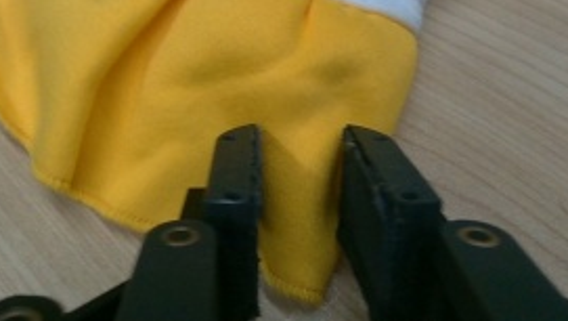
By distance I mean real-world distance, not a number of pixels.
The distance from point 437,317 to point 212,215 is 3.7 cm.
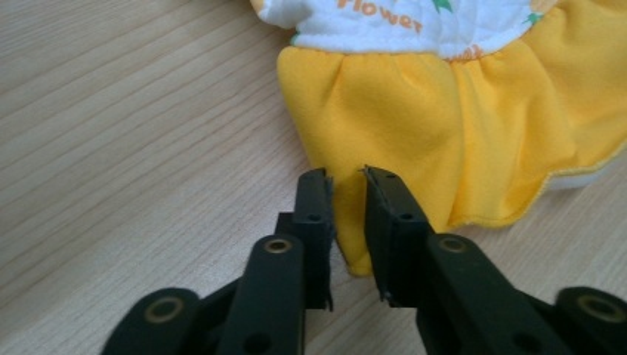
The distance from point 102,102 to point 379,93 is 10.8 cm.
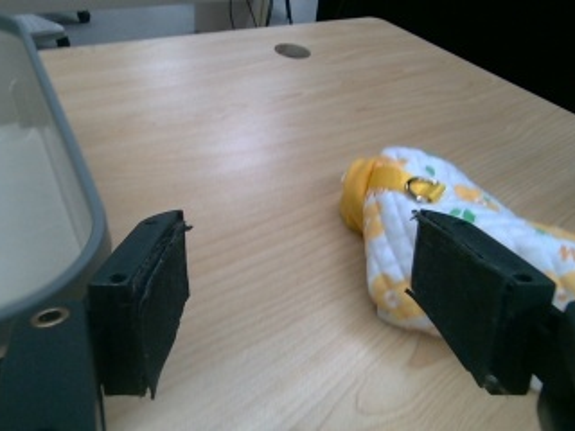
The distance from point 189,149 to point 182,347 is 18.1 cm.
